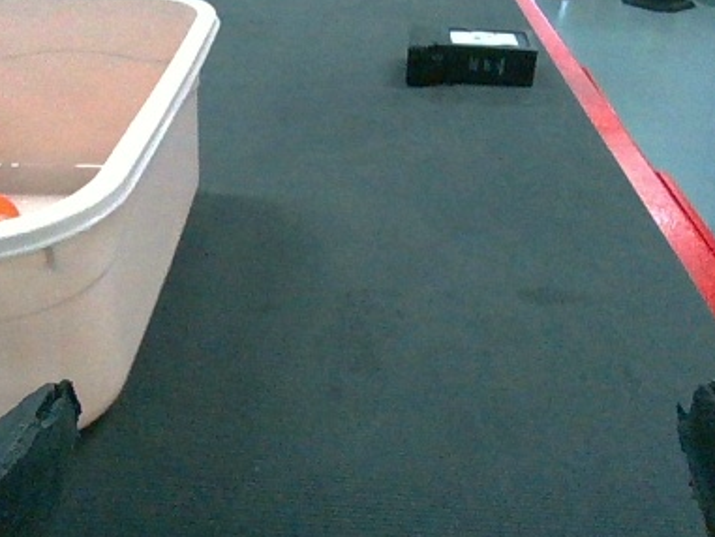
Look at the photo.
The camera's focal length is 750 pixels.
- the spot at 385,254 distance from lens: 53 cm
- straight-line distance the spot at 306,175 to the spot at 387,226: 10 cm
- 3D dist the spot at 593,124 to the spot at 331,521: 53 cm
